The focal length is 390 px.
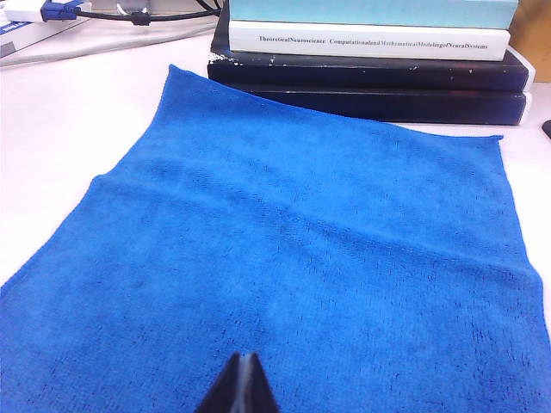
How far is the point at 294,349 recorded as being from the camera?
20.6 centimetres

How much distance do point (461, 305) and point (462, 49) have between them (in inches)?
9.68

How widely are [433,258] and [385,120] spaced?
0.166 meters

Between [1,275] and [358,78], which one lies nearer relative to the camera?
[1,275]

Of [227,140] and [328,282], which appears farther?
[227,140]

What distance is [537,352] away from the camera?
210mm

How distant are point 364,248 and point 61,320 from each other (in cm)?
18.2

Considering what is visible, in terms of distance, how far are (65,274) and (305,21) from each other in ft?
0.924

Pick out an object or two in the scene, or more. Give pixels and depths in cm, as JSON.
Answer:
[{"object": "rag", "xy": [294, 259], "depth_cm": 24.9}]

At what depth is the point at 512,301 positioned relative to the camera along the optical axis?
0.763ft

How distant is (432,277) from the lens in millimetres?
244

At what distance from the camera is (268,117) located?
1.192ft

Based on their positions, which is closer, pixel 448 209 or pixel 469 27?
pixel 448 209

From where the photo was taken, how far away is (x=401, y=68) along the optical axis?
352mm

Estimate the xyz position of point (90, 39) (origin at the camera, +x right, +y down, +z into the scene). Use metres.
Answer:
(-0.239, -0.210, 0.496)

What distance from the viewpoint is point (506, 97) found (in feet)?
1.186

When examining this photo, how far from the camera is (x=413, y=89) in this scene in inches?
14.21

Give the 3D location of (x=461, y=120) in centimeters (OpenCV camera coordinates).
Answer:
(17.2, -8.0, 37.3)
